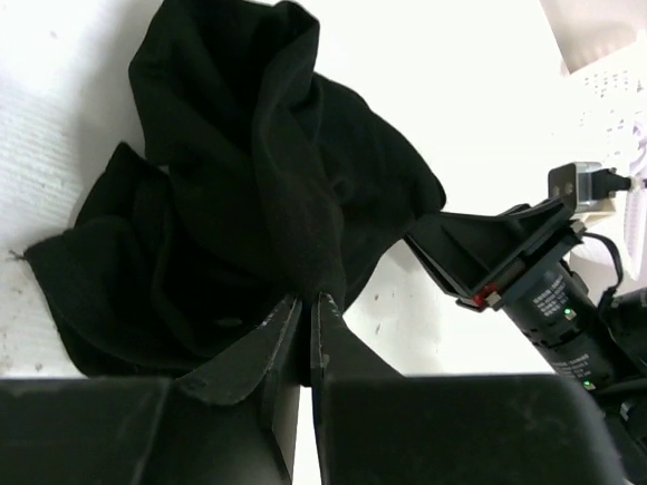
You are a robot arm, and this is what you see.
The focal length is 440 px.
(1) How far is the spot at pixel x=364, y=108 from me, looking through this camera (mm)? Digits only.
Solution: 285
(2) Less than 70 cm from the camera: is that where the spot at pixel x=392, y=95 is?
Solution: yes
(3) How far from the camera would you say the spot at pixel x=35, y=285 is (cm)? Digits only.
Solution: 18.4
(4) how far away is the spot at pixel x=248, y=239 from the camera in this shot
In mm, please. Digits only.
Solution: 217
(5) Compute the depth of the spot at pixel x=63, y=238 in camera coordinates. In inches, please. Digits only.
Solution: 7.3
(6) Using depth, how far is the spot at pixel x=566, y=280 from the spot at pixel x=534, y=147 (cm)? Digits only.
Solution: 37.6
